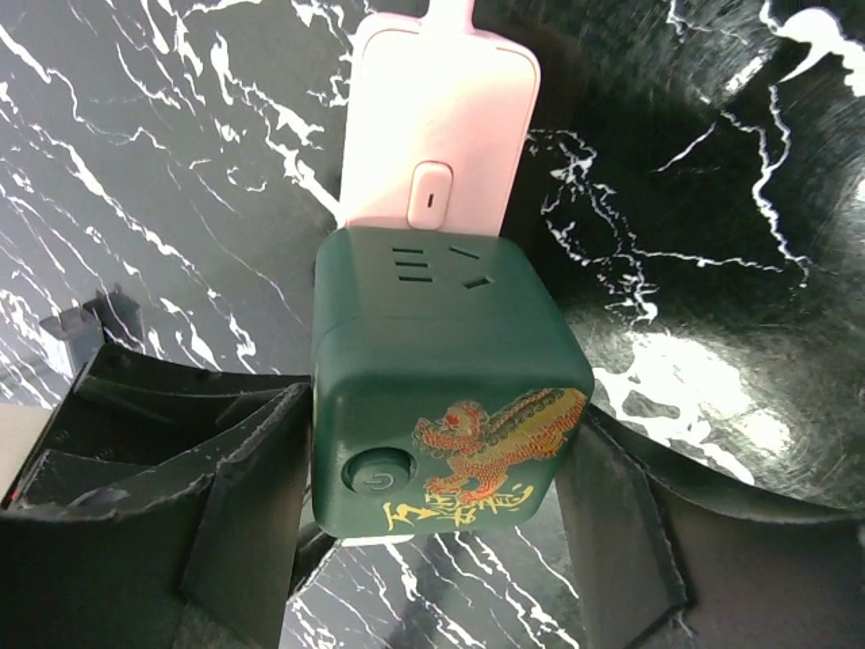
**Question:** Cutting away the image from the bottom up, is the switch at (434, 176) gone before the green block at (454, 384)?
**Answer:** no

**Question:** If the image is revealed gradually from the bottom up, which of the green block at (454, 384) or the pink power strip appears first?
**Answer:** the green block

**Question:** Is the arm more likely to bump nearby things while moving the switch than while moving the green block at (454, 384)?
**Answer:** no

**Question:** If you rescaled a life-size picture of the green block at (454, 384) to the real size of the switch, would it get bigger?
**Answer:** no

